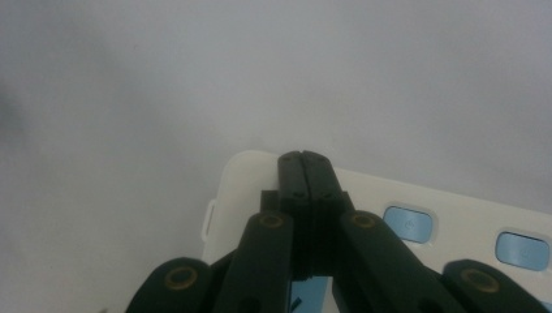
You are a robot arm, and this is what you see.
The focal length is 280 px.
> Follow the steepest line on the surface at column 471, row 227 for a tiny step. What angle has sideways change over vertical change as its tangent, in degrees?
88 deg
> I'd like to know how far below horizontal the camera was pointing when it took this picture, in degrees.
83 deg
